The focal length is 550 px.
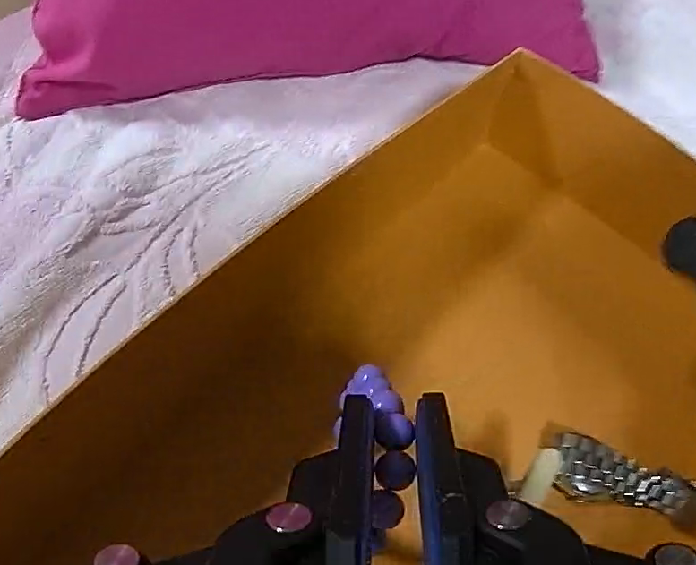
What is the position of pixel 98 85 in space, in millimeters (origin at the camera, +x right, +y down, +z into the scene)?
(-126, -97, 241)

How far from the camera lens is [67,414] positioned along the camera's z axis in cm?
11.9

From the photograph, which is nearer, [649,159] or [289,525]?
[289,525]

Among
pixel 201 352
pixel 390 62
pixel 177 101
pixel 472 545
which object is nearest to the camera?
pixel 472 545

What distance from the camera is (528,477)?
147 mm

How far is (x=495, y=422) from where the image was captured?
0.616 ft

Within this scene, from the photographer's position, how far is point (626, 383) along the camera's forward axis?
8.04 inches

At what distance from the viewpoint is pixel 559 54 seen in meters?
0.345

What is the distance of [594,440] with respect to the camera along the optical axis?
0.175 m

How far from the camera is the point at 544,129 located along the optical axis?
0.250 meters

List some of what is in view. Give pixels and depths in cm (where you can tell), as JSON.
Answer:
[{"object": "orange box", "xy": [226, 337], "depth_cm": 16.8}, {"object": "purple bead bracelet", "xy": [382, 417]}]

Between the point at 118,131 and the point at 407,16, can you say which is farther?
the point at 407,16

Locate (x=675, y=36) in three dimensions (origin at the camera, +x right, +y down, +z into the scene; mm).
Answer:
(304, -231, 410)

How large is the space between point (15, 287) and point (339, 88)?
195mm

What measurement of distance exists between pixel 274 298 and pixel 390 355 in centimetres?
4.8

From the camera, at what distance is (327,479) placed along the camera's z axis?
93mm

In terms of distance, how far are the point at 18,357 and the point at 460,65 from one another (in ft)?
0.966

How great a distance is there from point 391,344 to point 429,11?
7.45 inches
